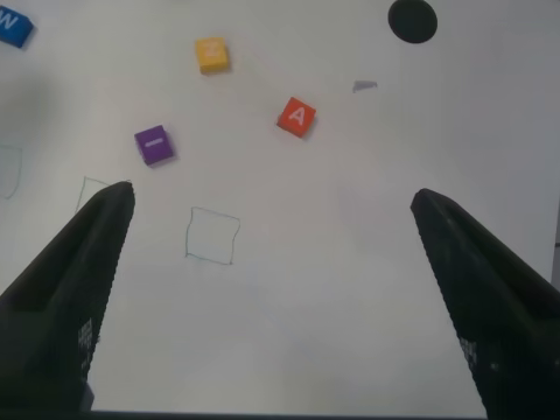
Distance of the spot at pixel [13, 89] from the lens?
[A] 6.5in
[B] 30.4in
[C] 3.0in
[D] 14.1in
[D] 14.1in
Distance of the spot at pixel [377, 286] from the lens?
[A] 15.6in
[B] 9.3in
[A] 15.6in
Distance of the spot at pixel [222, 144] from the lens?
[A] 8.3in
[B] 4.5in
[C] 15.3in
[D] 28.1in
[C] 15.3in
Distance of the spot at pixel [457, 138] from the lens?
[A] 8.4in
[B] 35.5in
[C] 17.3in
[C] 17.3in
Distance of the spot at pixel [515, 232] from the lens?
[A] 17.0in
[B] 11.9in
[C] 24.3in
[A] 17.0in
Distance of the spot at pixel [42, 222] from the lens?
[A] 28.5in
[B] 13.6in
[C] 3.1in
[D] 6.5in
[B] 13.6in
